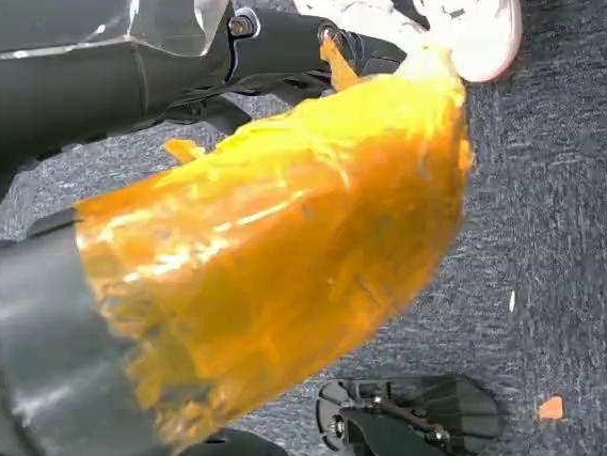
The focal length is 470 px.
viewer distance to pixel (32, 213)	1025mm
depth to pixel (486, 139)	622mm
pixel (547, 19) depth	611mm
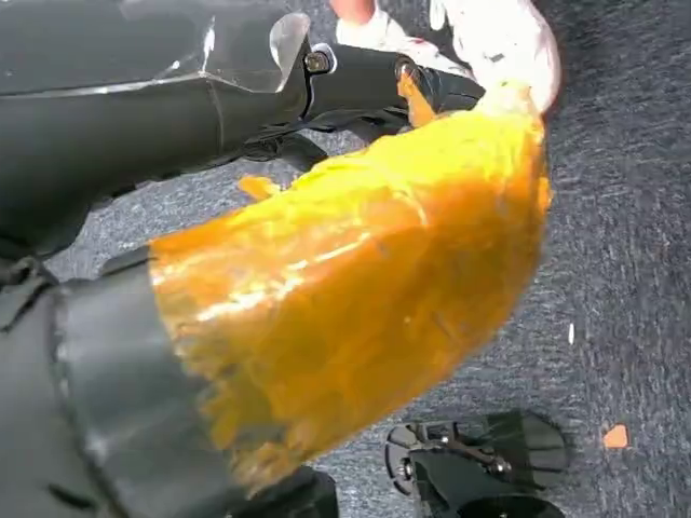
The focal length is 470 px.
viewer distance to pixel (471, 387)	622mm
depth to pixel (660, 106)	562mm
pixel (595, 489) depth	533mm
